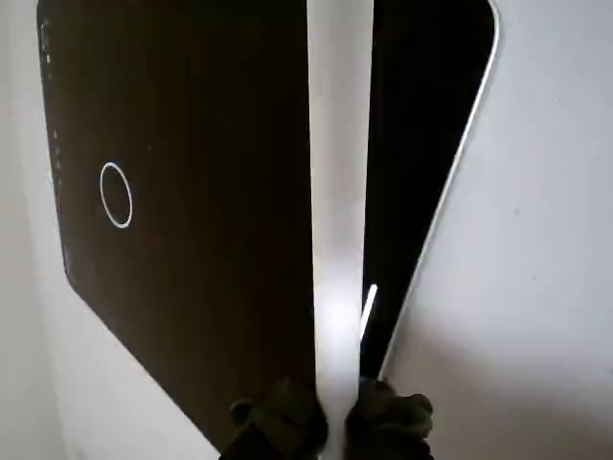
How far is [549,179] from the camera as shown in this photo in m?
0.076

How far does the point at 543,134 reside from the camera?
0.243 ft

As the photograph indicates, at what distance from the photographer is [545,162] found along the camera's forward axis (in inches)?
2.95

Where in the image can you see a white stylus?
(340, 191)
